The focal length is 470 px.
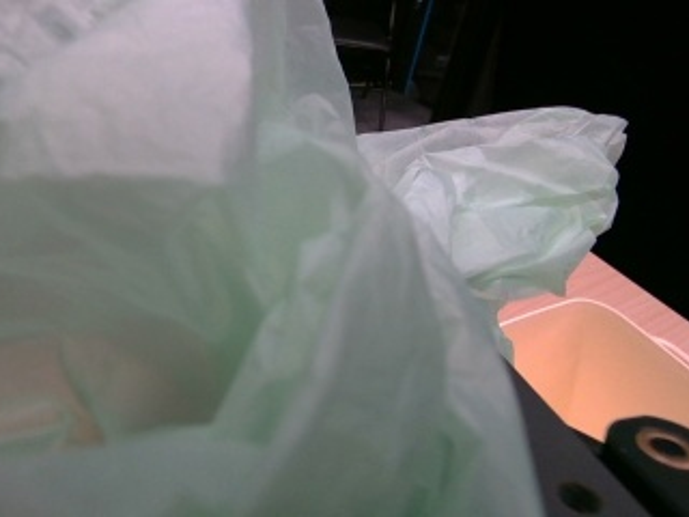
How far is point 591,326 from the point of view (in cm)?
32.5

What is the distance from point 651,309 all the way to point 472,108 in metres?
1.19

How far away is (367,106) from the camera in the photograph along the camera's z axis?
2.58 metres

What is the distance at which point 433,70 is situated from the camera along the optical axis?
2.75 m

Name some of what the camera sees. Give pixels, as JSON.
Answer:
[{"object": "green bag", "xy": [186, 268]}]

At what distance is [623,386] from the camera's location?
1.044 feet

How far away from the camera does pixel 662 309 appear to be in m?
0.58

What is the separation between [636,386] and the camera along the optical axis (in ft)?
1.02

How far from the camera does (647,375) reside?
30.6 centimetres

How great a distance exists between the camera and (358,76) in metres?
2.61

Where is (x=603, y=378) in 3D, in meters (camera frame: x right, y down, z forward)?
(0.176, 0.082, 0.327)

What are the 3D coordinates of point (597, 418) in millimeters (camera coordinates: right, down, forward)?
(176, 112, 336)
